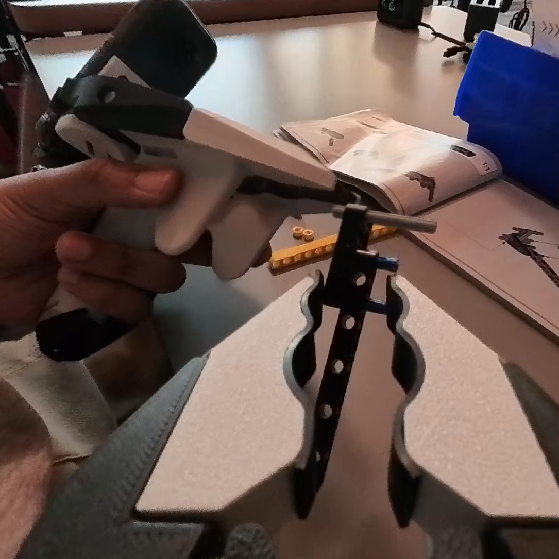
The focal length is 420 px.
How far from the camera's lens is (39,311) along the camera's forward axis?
0.775 feet

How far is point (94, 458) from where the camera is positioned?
76 mm

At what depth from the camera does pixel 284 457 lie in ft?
0.231

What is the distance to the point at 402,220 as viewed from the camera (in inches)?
5.90

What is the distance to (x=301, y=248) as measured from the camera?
0.947ft

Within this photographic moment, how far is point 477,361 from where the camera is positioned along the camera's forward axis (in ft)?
0.280

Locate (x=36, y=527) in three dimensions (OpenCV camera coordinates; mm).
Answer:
(-35, 37, 66)

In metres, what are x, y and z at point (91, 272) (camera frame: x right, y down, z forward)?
(-0.083, -0.001, 0.214)

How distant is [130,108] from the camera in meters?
0.186

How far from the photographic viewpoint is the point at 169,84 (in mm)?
271

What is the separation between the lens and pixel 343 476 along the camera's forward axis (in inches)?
7.02

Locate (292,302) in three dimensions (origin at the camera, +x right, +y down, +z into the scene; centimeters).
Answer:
(0.5, 0.7, 11.5)
